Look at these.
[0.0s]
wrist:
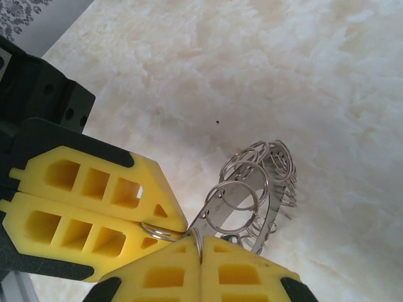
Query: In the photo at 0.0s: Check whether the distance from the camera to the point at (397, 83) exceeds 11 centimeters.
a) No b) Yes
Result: b) Yes
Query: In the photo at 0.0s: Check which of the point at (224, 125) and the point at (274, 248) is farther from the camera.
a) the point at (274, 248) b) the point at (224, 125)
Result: b) the point at (224, 125)
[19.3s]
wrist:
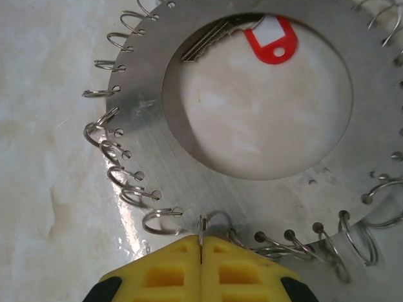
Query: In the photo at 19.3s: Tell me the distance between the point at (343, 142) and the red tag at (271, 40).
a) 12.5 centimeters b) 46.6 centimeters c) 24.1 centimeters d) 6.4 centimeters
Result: d) 6.4 centimeters
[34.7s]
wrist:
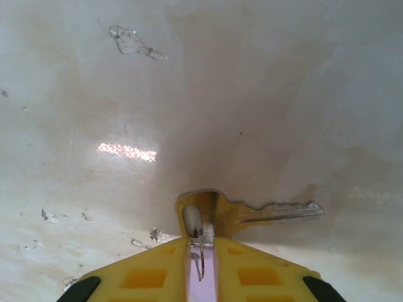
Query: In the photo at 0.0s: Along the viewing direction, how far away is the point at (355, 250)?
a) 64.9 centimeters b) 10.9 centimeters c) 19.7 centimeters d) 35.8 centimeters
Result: c) 19.7 centimeters
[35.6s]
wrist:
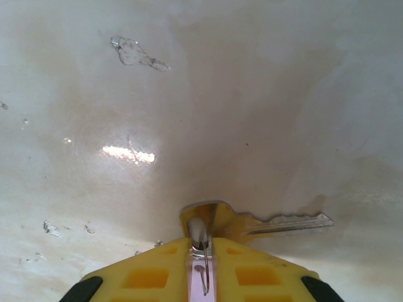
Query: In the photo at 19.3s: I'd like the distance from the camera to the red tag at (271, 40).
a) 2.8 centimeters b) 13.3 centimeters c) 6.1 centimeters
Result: b) 13.3 centimeters
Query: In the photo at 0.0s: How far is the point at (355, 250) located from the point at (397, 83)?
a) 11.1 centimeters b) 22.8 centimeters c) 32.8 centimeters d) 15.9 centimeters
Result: d) 15.9 centimeters
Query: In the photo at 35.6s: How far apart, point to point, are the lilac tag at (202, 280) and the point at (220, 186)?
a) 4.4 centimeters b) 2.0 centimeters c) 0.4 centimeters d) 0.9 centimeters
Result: a) 4.4 centimeters
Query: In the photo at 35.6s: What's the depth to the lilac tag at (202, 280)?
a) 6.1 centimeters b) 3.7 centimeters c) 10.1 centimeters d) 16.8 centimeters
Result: c) 10.1 centimeters
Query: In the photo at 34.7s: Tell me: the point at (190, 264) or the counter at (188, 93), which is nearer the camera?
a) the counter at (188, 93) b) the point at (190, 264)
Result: a) the counter at (188, 93)
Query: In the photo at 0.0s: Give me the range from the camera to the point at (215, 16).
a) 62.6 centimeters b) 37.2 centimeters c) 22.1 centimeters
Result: b) 37.2 centimeters
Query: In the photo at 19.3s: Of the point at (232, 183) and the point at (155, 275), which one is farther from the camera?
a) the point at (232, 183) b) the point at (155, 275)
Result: a) the point at (232, 183)
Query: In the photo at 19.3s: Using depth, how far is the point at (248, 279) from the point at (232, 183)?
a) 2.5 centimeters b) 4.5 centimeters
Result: b) 4.5 centimeters
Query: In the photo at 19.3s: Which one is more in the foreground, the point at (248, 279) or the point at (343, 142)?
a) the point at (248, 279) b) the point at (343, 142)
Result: a) the point at (248, 279)
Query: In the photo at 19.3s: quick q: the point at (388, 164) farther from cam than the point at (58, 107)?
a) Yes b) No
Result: b) No
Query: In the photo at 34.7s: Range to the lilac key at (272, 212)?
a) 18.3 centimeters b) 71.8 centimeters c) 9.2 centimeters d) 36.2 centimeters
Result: c) 9.2 centimeters
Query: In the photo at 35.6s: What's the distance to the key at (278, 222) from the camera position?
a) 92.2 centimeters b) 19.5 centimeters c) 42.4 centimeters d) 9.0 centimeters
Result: d) 9.0 centimeters
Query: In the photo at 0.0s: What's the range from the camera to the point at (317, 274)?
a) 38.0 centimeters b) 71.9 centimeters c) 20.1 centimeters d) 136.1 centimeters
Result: c) 20.1 centimeters
